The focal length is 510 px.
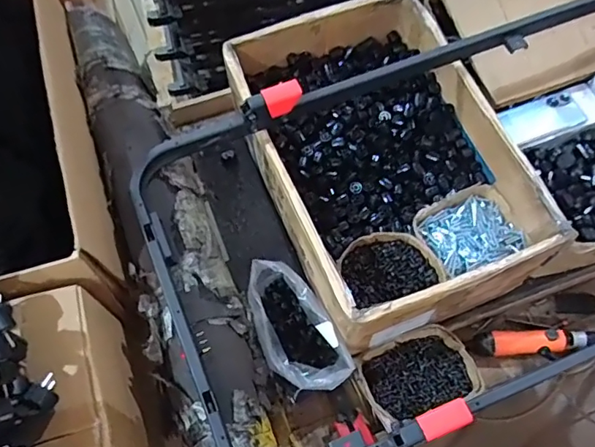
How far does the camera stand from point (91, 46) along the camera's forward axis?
87.8 centimetres

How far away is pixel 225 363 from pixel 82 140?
1.307 ft

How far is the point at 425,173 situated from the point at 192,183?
397 mm

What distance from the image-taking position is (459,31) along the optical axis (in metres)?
1.00

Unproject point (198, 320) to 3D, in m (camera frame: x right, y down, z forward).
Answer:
(-0.127, 0.127, 0.645)

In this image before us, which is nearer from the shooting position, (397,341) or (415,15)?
(397,341)

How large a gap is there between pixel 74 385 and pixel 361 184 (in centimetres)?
54.5

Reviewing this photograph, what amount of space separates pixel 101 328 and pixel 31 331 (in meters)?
0.08

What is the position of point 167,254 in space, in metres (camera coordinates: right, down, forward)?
(-0.169, 0.044, 0.662)

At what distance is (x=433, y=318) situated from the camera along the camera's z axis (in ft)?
2.51

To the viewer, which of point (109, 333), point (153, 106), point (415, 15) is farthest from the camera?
point (415, 15)

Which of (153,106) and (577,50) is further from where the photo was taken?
(577,50)

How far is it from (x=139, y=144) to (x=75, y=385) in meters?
0.37

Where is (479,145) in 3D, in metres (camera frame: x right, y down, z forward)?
(0.301, -0.123, 0.871)

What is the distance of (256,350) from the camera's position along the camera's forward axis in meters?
0.73

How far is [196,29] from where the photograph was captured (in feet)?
6.31

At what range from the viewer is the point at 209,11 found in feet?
6.60

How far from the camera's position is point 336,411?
2.563 ft

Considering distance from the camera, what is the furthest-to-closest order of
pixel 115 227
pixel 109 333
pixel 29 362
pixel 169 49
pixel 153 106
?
pixel 169 49
pixel 153 106
pixel 115 227
pixel 109 333
pixel 29 362

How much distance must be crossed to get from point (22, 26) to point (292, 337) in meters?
0.63

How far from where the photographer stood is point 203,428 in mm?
584

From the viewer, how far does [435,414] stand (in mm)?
521

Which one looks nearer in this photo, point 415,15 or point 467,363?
point 467,363
